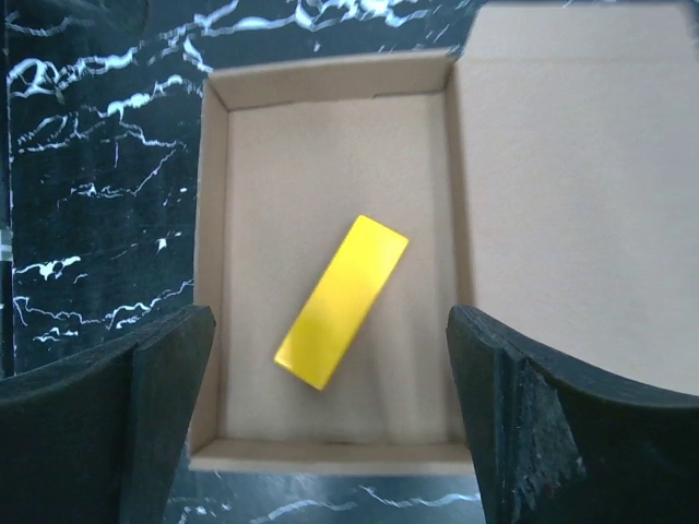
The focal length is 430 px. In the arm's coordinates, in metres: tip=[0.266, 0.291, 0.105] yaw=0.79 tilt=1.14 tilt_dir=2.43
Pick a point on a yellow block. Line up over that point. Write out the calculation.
Yellow block: pixel (323, 330)
Where the gripper would land: (347, 333)
Error right in the picture ≈ -0.011 m
Error up in the picture ≈ 0.001 m
Picture right, in the arm's axes = (cos(yaw), sin(yaw)) = (cos(0.79), sin(0.79)) = (0.704, 0.710)
Picture up, in the arm's axes = (-sin(yaw), cos(yaw)) = (-0.710, 0.704)
Move = error right * picture right + error up * picture up = -0.011 * (0.704, 0.710) + 0.001 * (-0.710, 0.704) = (-0.008, -0.007) m
New position = tip + move = (0.266, 0.291) + (-0.008, -0.007) = (0.258, 0.284) m
Length of the move = sqrt((-0.008)^2 + (-0.007)^2) = 0.011 m
Already lined up (within 0.02 m)? 0.011 < 0.02, so yes
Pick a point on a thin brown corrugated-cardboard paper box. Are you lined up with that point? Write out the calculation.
Thin brown corrugated-cardboard paper box: pixel (508, 155)
Where the gripper would land: (347, 333)
Error right in the picture ≈ 0.081 m
Error up in the picture ≈ 0.083 m
Picture right, in the arm's axes = (cos(yaw), sin(yaw)) = (cos(0.79), sin(0.79)) = (0.704, 0.710)
Picture up, in the arm's axes = (-sin(yaw), cos(yaw)) = (-0.710, 0.704)
Move = error right * picture right + error up * picture up = 0.081 * (0.704, 0.710) + 0.083 * (-0.710, 0.704) = (-0.002, 0.116) m
New position = tip + move = (0.266, 0.291) + (-0.002, 0.116) = (0.264, 0.407) m
Length of the move = sqrt((-0.002)^2 + 0.116^2) = 0.116 m
Lined up (within 0.02 m)? 0.116 >= 0.02, so no
